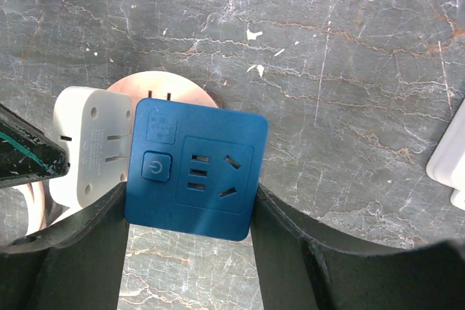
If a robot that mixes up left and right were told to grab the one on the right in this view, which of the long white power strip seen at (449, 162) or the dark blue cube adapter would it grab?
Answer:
The dark blue cube adapter
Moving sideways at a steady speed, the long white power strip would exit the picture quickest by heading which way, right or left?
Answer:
Right
